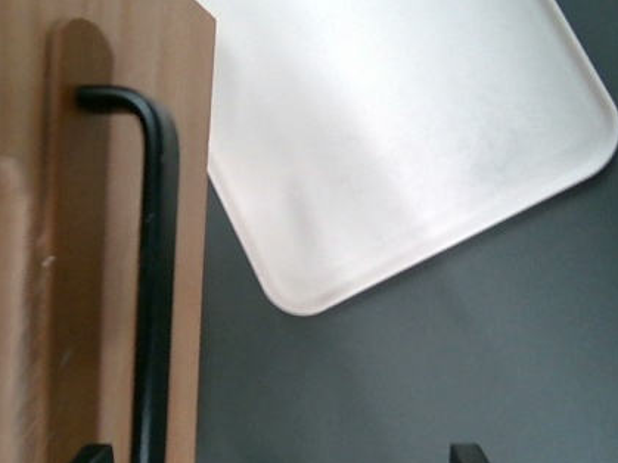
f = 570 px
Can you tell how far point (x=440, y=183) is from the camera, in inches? 16.2 inches.
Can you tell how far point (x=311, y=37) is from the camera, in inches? 17.3 inches.
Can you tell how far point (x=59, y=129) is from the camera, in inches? 6.2 inches.
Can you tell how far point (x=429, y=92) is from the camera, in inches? 16.3 inches.
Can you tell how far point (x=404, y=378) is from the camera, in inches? 16.4 inches.
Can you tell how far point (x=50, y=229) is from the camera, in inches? 6.0 inches.
